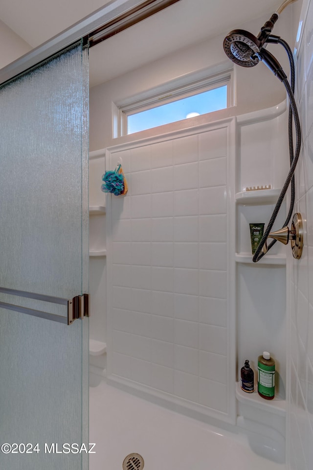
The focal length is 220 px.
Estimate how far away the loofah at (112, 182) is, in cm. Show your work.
Endpoints: (119, 164), (119, 195)
True size ≈ 20.1 cm
Size in the image = 195 − 164 = 31 px
Depth = focal length × true size ÷ size in the image = 220 × 20.1 ÷ 31 = 142.6 cm
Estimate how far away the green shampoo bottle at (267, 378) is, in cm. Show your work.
Endpoints: (266, 351), (266, 399)
True size ≈ 22.2 cm
Size in the image = 399 − 351 = 48 px
Depth = focal length × true size ÷ size in the image = 220 × 22.2 ÷ 48 = 101.8 cm
